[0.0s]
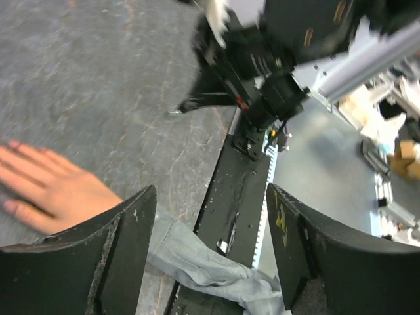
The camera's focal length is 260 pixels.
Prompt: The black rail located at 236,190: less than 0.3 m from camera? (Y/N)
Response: N

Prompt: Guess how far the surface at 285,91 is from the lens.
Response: Approximately 0.470 m

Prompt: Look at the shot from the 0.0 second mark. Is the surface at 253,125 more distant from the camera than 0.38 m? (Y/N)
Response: Y

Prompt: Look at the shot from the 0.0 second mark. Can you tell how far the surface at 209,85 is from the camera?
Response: Approximately 0.307 m

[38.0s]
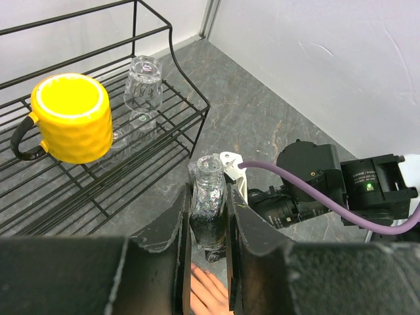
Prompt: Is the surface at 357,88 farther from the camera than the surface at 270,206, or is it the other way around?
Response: The surface at 357,88

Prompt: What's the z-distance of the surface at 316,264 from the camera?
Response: Approximately 0.032 m

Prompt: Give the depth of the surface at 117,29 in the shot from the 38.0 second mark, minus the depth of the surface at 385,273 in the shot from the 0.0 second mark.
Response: 0.534 m

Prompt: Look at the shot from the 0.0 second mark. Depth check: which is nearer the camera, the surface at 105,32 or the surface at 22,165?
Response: The surface at 22,165

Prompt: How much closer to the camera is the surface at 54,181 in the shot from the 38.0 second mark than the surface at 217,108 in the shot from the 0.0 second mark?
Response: 0.091 m

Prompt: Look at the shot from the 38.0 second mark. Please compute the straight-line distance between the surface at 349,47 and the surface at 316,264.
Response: Approximately 0.759 m

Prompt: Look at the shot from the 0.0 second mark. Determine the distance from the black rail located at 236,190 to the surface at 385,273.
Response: Approximately 0.435 m

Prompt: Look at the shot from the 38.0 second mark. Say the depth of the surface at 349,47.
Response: Approximately 0.647 m

